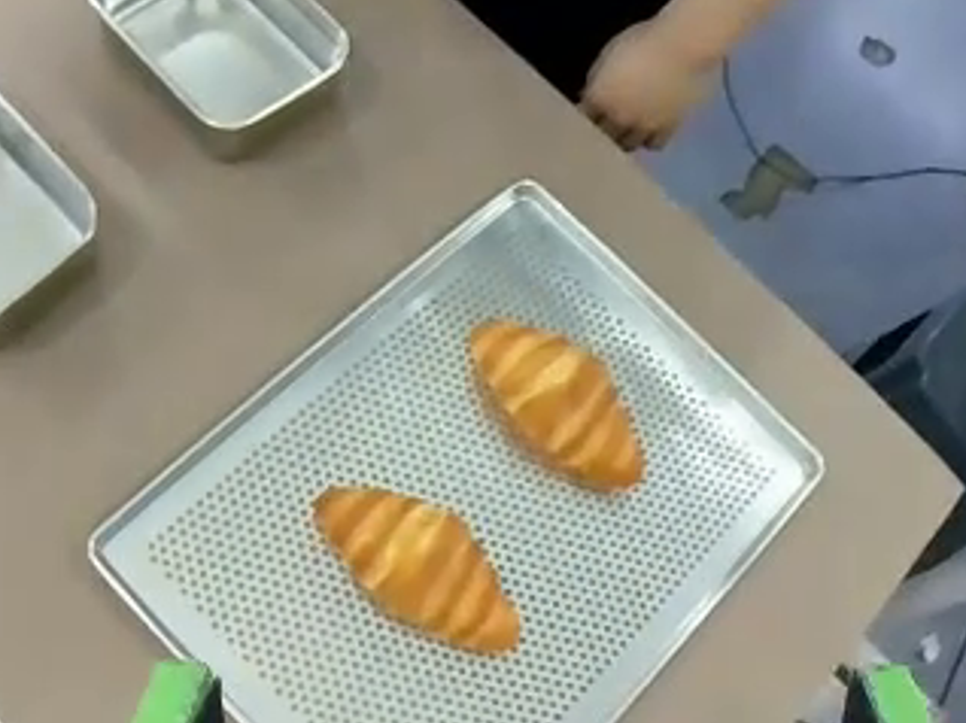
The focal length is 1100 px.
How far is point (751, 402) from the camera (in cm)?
77.4
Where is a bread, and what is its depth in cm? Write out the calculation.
Pixel: (411, 557)
Endpoints: (362, 487), (482, 651)
Size in pixels = √((482 − 362)² + (651 − 487)²) = 203 px
Physical size ≈ 12.3 cm
Depth = focal length × physical size ÷ size in pixels = 1100 × 12.3 ÷ 203 = 66.7 cm
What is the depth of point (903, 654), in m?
1.671
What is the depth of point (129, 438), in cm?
66.9
